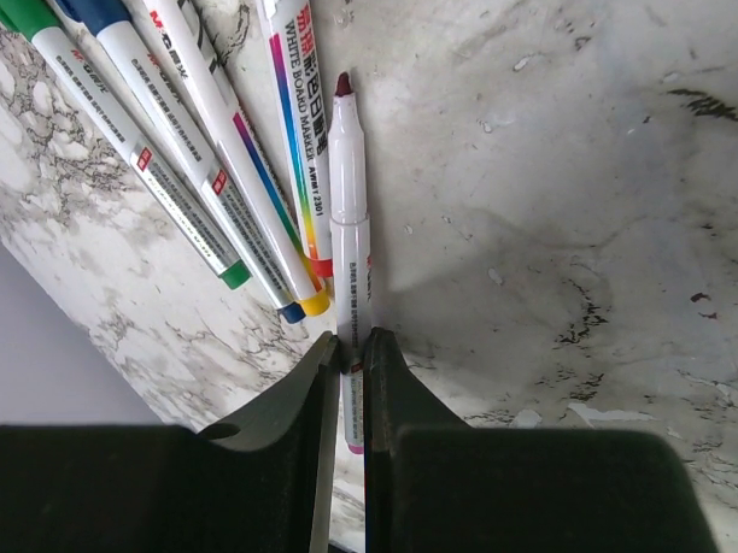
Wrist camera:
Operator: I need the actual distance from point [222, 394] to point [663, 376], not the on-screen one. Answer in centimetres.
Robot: 26.1cm
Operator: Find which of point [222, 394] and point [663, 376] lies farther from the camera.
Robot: point [222, 394]
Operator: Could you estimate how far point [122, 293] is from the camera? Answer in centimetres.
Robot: 29.7cm
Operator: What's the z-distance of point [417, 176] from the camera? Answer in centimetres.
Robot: 10.5cm
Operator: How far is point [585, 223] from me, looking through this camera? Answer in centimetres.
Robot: 8.8cm
